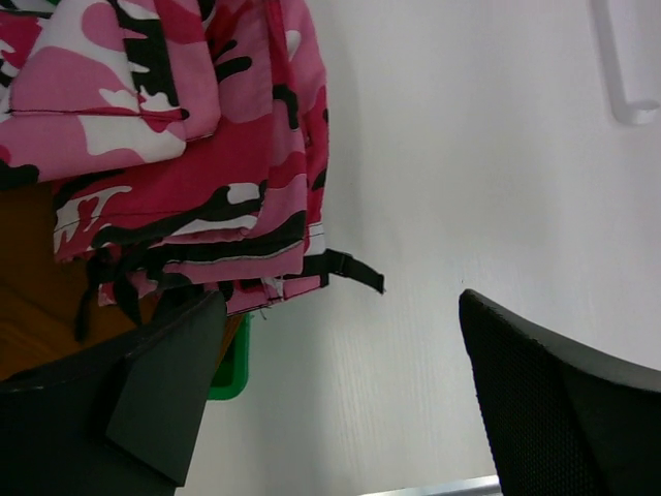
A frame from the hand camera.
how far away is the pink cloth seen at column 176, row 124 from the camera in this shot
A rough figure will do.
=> about 287 millimetres
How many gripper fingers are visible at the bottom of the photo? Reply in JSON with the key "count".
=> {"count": 2}
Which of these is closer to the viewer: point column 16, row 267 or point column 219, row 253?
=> point column 219, row 253
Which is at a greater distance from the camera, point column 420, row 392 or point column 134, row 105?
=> point column 420, row 392
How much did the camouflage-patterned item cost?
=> The photo can't show what it cost, so I can't tell.
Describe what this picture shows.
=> A pink, black and white camouflage-patterned fabric item with dark straps lies at the upper left, partly over something brown and a green plastic edge, on a pale surface, with two dark gripper fingers in the foreground.
